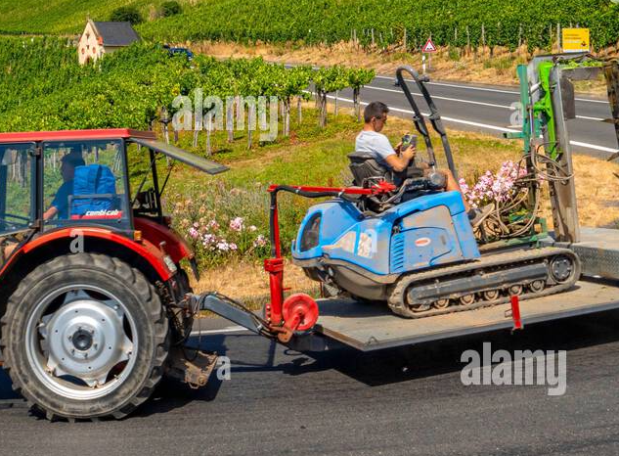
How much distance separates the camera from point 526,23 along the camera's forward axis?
45634 mm

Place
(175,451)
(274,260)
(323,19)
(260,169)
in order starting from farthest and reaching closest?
1. (323,19)
2. (260,169)
3. (274,260)
4. (175,451)

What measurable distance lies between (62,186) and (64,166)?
174mm

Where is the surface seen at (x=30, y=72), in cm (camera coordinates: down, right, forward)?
(-1146, -2066, 6175)

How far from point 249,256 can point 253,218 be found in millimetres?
845

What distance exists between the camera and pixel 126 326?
7430 mm

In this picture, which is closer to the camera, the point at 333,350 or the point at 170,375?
the point at 170,375

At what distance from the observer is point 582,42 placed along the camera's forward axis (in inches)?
361

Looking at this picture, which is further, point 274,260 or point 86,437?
point 274,260

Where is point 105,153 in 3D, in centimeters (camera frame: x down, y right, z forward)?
(-66, -182, 752)

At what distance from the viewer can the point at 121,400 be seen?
7.20 meters

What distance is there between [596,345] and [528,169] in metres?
2.06

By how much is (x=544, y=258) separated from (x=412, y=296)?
152cm

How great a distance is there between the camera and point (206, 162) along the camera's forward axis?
23.0 ft

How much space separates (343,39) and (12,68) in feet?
83.1

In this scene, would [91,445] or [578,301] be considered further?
[578,301]

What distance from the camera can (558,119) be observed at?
30.9 ft

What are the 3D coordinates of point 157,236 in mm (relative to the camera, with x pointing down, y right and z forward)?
(79, -1436, 8093)

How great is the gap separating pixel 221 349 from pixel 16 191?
10.1ft

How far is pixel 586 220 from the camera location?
14891 mm

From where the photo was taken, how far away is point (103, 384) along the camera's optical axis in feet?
24.2

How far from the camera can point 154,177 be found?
8131 millimetres

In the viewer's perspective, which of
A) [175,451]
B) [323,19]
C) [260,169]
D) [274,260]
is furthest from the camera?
[323,19]
